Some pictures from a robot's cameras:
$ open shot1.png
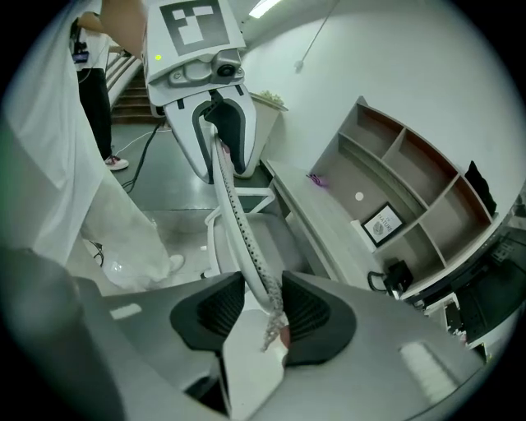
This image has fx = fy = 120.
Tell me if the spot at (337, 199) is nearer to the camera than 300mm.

no

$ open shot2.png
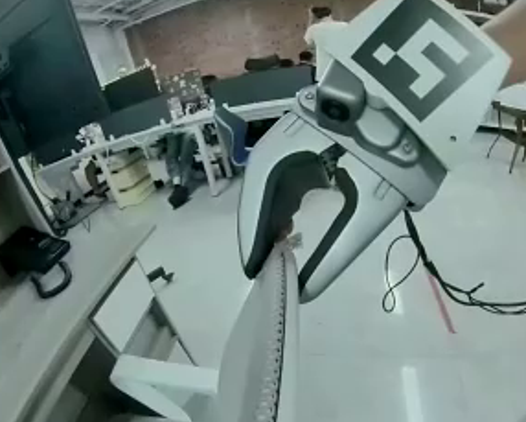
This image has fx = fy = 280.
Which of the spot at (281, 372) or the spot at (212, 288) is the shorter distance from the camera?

the spot at (281, 372)

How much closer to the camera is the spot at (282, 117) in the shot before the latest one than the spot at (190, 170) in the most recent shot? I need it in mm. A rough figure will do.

1899mm

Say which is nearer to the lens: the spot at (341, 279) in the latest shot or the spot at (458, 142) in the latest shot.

the spot at (458, 142) in the latest shot

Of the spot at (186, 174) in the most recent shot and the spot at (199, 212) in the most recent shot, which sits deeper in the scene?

the spot at (186, 174) in the most recent shot

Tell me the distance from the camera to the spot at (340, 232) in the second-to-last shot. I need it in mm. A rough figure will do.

around 486mm

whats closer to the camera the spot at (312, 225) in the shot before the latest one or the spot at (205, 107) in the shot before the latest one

the spot at (205, 107) in the shot before the latest one

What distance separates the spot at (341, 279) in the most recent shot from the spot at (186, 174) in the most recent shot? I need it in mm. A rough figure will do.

around 2131mm

